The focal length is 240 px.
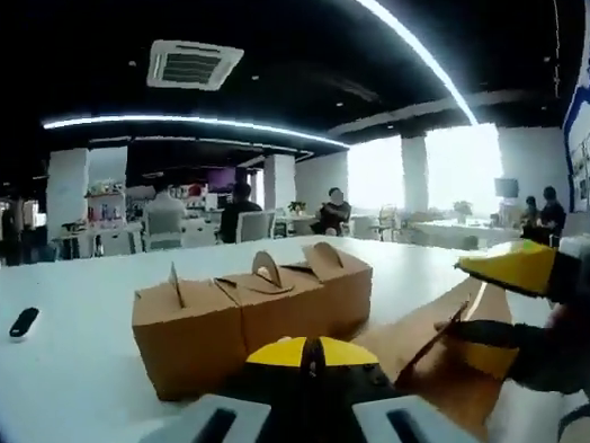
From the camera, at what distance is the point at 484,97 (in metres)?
2.440

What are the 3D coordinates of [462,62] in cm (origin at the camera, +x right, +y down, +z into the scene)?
(204.6, -203.8, 192.0)

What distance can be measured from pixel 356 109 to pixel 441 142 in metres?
1.757

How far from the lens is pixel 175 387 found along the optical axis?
15.3 cm

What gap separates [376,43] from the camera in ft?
6.545

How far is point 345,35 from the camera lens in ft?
6.241

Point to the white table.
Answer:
(64, 374)

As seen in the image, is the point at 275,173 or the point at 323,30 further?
the point at 275,173

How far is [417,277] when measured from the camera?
50.4 cm

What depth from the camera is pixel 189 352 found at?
16.4cm

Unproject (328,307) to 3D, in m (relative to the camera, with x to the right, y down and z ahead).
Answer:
(0.038, 0.100, 0.263)

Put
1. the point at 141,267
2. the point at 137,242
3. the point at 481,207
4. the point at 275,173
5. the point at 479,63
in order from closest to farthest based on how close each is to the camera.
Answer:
the point at 141,267, the point at 479,63, the point at 137,242, the point at 481,207, the point at 275,173

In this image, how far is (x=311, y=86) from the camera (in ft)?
9.848

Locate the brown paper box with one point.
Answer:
(441, 362)

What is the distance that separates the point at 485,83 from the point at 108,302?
13.871 ft

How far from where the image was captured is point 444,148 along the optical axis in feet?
12.167

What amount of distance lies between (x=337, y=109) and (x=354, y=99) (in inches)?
17.42

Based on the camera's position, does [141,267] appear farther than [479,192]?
No

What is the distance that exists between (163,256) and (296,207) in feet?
12.064
